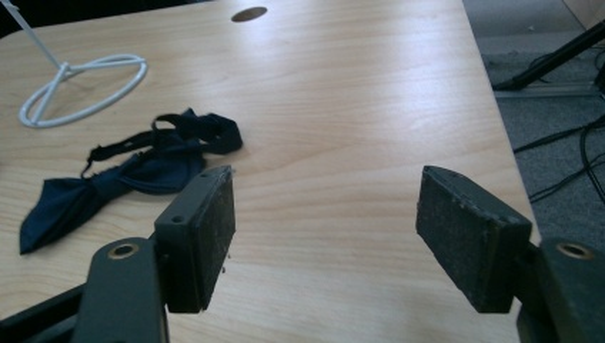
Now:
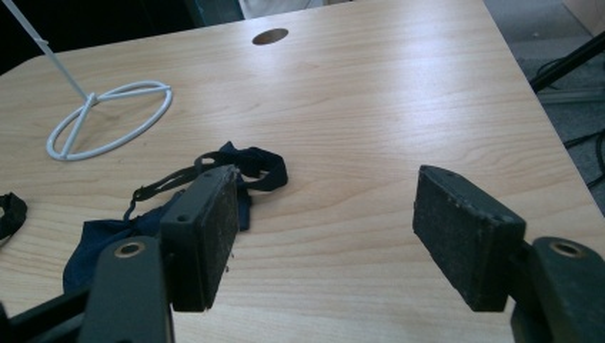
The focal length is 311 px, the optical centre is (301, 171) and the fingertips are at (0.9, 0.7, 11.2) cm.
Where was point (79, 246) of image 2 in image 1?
[38, 203]
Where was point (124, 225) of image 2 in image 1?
[81, 182]
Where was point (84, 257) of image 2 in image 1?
[41, 212]
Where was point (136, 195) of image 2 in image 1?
[93, 154]
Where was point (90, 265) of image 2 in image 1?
[46, 218]
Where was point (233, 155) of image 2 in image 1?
[192, 120]
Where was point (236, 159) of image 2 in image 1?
[194, 124]
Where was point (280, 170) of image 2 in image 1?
[233, 135]
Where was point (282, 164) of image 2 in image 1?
[236, 128]
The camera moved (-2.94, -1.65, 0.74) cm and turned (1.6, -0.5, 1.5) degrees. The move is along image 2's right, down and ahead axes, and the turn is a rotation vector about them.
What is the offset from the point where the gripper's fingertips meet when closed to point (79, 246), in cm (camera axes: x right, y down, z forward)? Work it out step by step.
Same point in image 1: (38, 203)
Lens distortion: small
With the camera's turn undone = (38, 203) rotated by (-1.6, 0.5, -1.5) degrees = (43, 218)
Shift in x = 43 - 79 = -36 px
Pixels from centre = 43 - 301 = -258 px
Depth = (focal length * move right - pixels from centre * move ahead) / shift = (311 * (-2.94) - (-258) * 0.74) / (-36) = (-914.34 - (-190.92)) / (-36) = -723.42 / (-36) = 20.1 cm
Right of the camera ≈ -14.5 cm
Down from the camera ≈ 4.9 cm
From the fingertips = (right, down, depth) - fingertips = (-14.5, 4.9, 20.1) - (0.9, 0.7, 11.2) = (-15.4, 4.2, 8.9) cm
Would the fingertips close on that exact spot? no
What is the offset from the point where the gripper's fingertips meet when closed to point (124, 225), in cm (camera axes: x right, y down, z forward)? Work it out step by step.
Same point in image 1: (81, 182)
Lens distortion: small
With the camera's turn undone = (81, 182) rotated by (-1.6, 0.5, -1.5) degrees = (85, 196)
Shift in x = 85 - 124 = -39 px
Pixels from centre = 85 - 301 = -216 px
Depth = (focal length * move right - pixels from centre * move ahead) / shift = (311 * (-2.94) - (-216) * 0.74) / (-39) = (-914.34 - (-159.84)) / (-39) = -754.5 / (-39) = 19.3 cm
Right of the camera = (x - centre x) * depth / focal length = (124 - 301) * 19.3 / 311 = -11.0 cm
Down from the camera = (y - centre y) * depth / focal length = (225 - 171) * 19.3 / 311 = 3.4 cm
From the fingertips = (right, down, depth) - fingertips = (-11.0, 3.4, 19.3) - (0.9, 0.7, 11.2) = (-11.9, 2.7, 8.1) cm
Would the fingertips close on that exact spot? no
